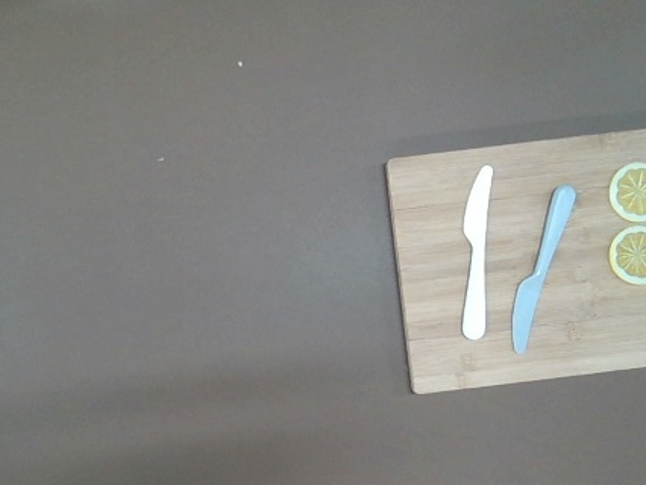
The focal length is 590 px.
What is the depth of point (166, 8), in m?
0.597
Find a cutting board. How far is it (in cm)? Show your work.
Position in the image: (563, 278)
Endpoints: (548, 139), (576, 374)
Apparent span = √((576 − 548)² + (374 − 139)²) = 237 px
Real span ≈ 23.8 cm
Depth = focal length × real span / apparent span = 590 × 23.8 / 237 = 59.2 cm
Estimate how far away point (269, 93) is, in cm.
59.9
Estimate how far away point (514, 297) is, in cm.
58.7
